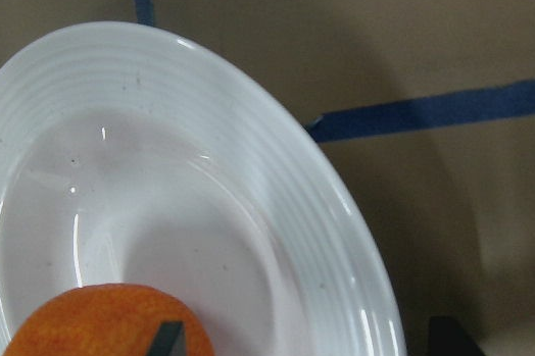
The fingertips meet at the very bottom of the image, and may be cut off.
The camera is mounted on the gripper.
Operator: I'd like the distance from the camera to the orange. In meters, please. Leave out the unit.
Robot: 0.153
Operator: What lateral offset separates the white round plate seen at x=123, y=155 from the gripper's fingertips? In meters, please.
Robot: 0.070 to the left
Operator: What's the z-distance of the white round plate from the camera? In meters, please. Leave out the unit.
Robot: 0.186
Operator: how much sideways and how much vertical for the gripper to target the orange
In meters, please.
Robot: 0.071 to the left, 0.004 up
